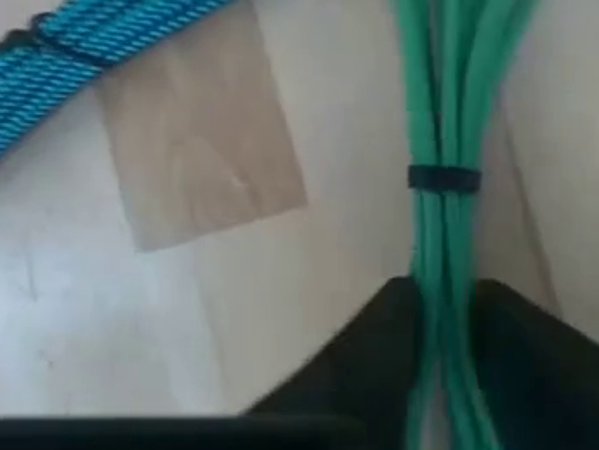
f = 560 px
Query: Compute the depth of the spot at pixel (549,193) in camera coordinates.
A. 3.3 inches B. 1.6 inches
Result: A.
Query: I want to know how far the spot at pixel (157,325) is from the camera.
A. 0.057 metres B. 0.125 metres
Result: B.
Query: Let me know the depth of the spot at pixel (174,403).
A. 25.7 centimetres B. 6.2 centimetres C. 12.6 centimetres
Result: C.
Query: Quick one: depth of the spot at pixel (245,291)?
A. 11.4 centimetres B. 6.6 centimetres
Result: A.
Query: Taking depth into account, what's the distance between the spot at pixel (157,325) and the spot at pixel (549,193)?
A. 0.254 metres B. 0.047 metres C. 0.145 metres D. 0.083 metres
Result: D.
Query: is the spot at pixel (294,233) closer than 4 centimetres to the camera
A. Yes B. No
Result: B.
